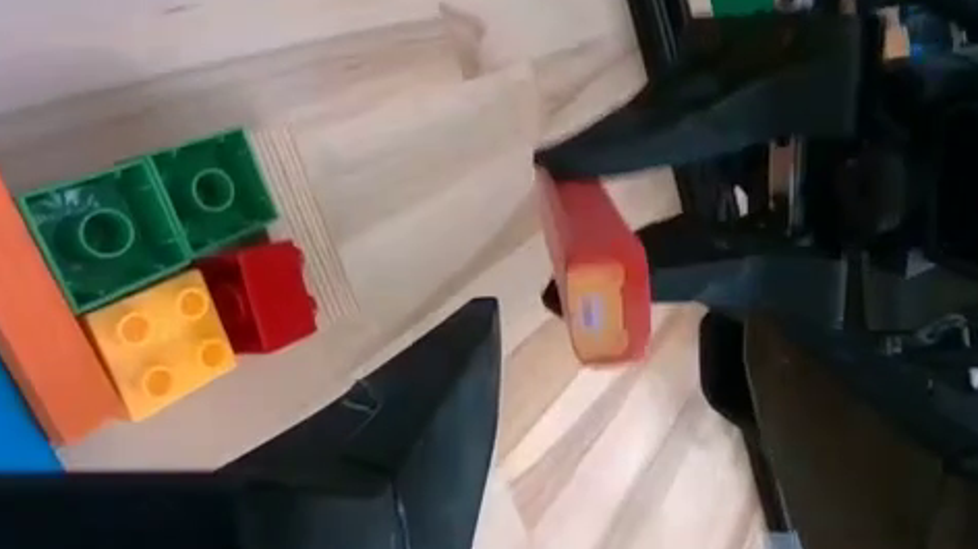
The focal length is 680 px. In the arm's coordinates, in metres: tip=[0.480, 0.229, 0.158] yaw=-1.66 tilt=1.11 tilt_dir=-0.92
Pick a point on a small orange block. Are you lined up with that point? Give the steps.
Small orange block: pixel (156, 332)
Where the gripper would land if lowered vertically: (177, 363)
Gap right in the image ≈ -0.007 m
Gap up in the image ≈ 0.008 m
Image right, in the arm's axes = (cos(yaw), sin(yaw)) = (cos(-1.66), sin(-1.66)) = (-0.089, -0.996)
Image up, in the arm's axes = (-sin(yaw), cos(yaw)) = (0.996, -0.089)
Move = gap right · image right + gap up · image up = -0.007 · (-0.089, -0.996) + 0.008 · (0.996, -0.089) = (0.009, 0.006) m
Goal = tip + move = (0.480, 0.229) + (0.009, 0.006) = (0.489, 0.235) m
Distance to move = √(0.009² + 0.006²) = 0.011 m
Lined up (within 0.02 m)? 0.011 < 0.02, so yes
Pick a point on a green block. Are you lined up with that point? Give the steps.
Green block: pixel (102, 220)
Where the gripper would land if lowered vertically: (177, 363)
Gap right in the image ≈ -0.026 m
Gap up in the image ≈ 0.035 m
Image right, in the arm's axes = (cos(yaw), sin(yaw)) = (cos(-1.66), sin(-1.66)) = (-0.089, -0.996)
Image up, in the arm's axes = (-sin(yaw), cos(yaw)) = (0.996, -0.089)
Move = gap right · image right + gap up · image up = -0.026 · (-0.089, -0.996) + 0.035 · (0.996, -0.089) = (0.037, 0.023) m
Goal = tip + move = (0.480, 0.229) + (0.037, 0.023) = (0.517, 0.252) m
Distance to move = √(0.037² + 0.023²) = 0.044 m
Lined up (within 0.02 m)? 0.044 ≥ 0.02, so no
